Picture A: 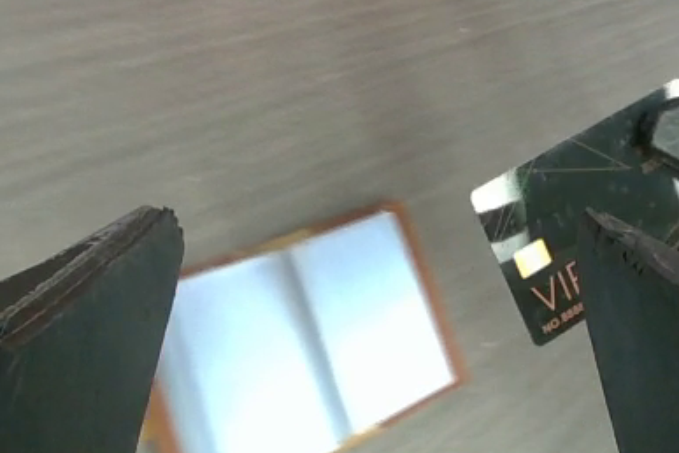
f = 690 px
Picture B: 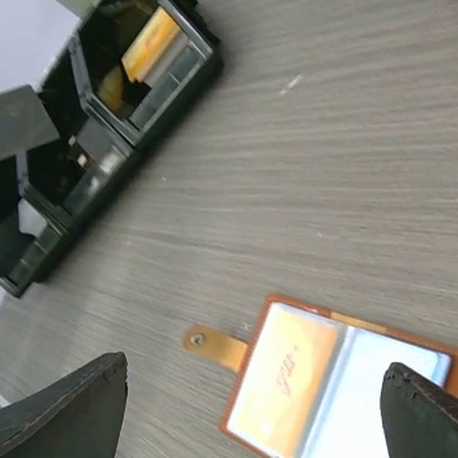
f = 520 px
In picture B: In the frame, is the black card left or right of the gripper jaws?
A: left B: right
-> A
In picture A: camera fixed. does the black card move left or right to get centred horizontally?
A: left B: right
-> A
